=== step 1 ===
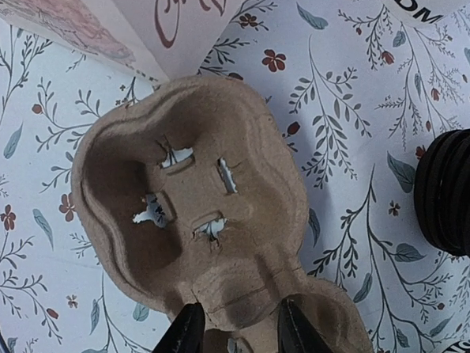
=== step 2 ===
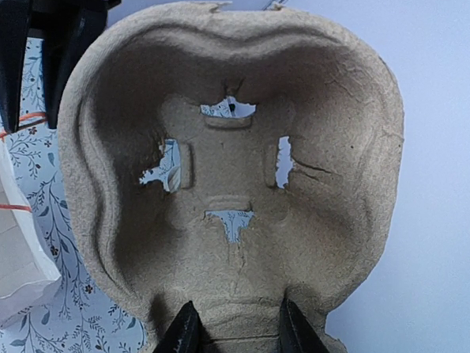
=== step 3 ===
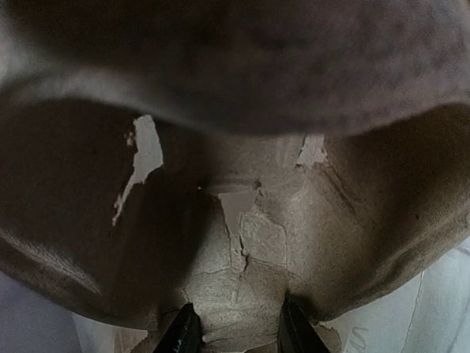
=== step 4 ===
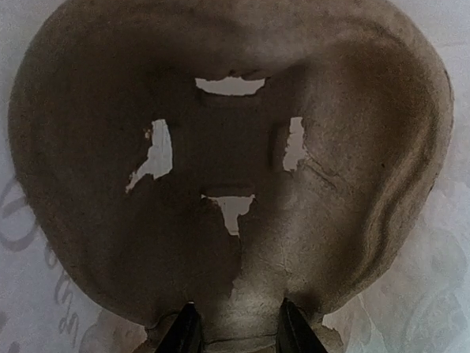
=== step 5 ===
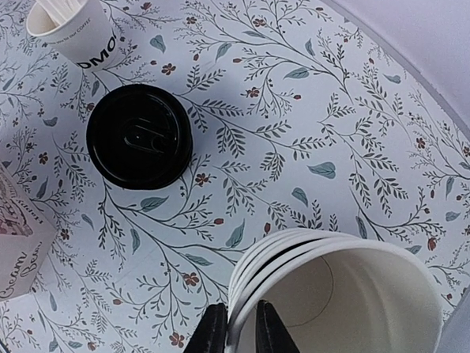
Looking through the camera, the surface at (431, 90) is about 0.296 m away.
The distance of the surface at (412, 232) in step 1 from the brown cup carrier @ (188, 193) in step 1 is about 0.162 m.
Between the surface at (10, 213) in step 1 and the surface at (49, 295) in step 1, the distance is 0.068 m.
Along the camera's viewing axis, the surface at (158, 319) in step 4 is 0.081 m out.
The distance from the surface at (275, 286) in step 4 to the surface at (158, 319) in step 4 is 0.043 m.
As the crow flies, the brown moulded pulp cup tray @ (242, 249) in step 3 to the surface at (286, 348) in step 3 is 0.038 m.
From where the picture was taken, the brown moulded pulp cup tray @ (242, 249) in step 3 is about 0.094 m away.
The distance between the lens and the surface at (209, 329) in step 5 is 0.072 m.
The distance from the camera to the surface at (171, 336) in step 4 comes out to 0.068 m.
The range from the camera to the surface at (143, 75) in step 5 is 0.303 m.
